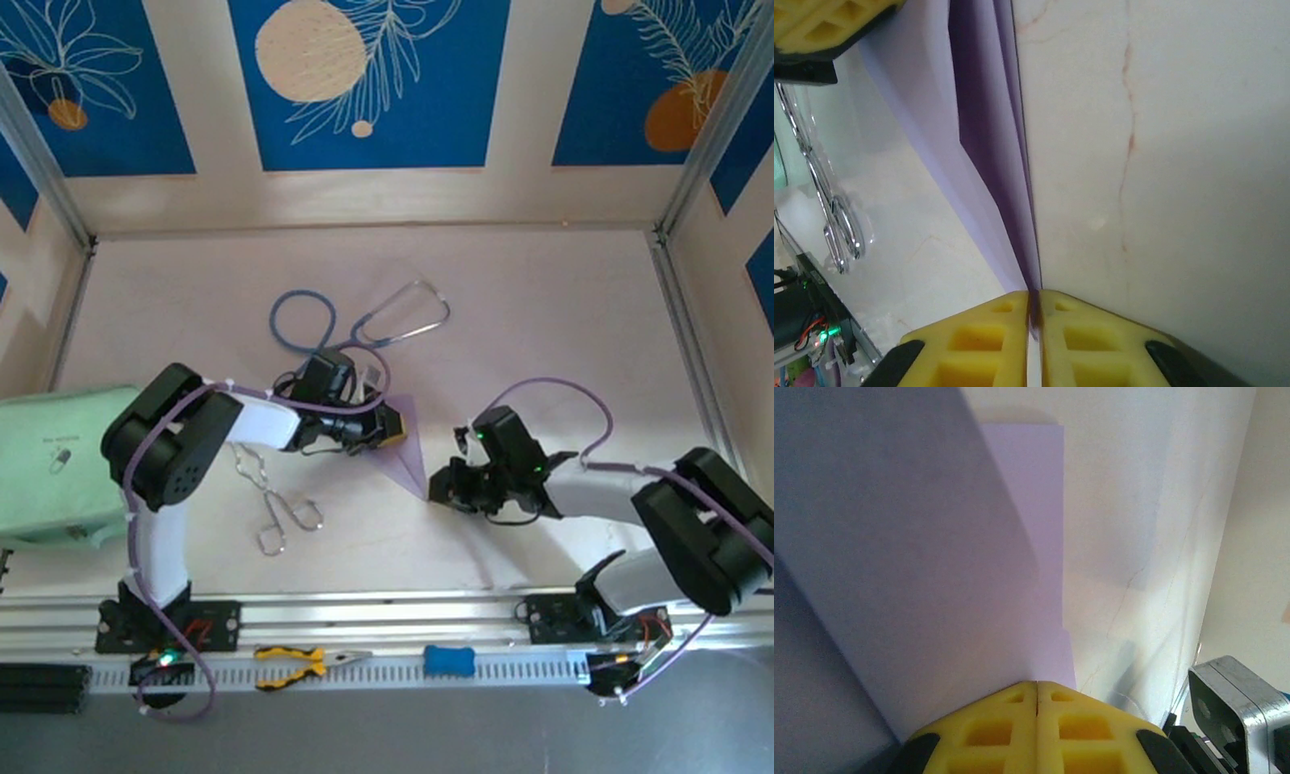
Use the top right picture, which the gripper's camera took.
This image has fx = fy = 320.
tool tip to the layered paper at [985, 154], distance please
around 48 mm
